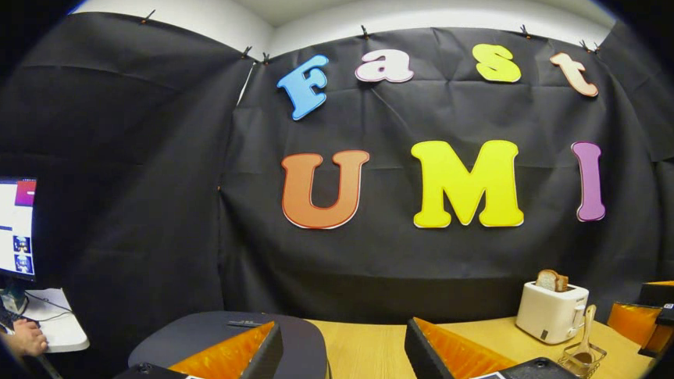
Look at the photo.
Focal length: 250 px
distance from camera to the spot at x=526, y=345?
33.8 cm

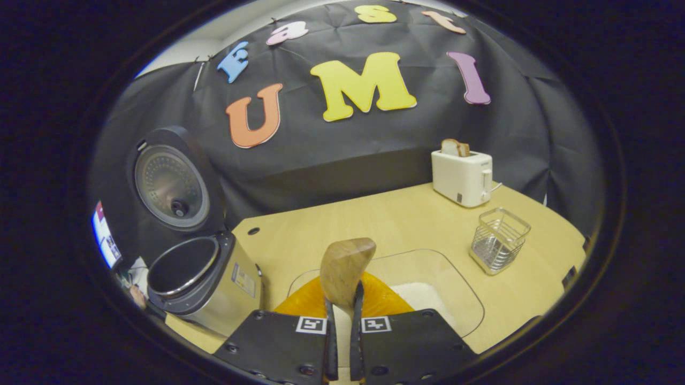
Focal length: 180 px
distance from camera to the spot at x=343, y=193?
74.4 cm

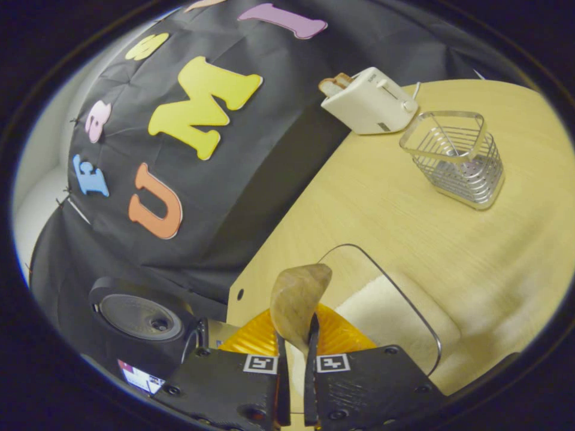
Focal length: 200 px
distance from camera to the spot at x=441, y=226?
21.0 cm

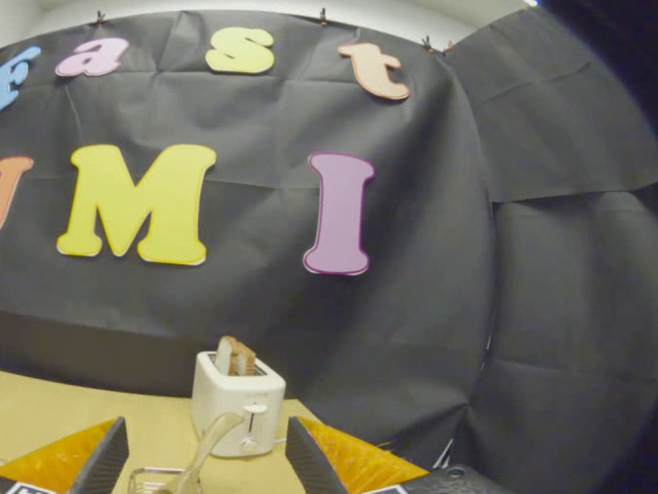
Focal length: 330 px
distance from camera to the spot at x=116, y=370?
55.2 cm

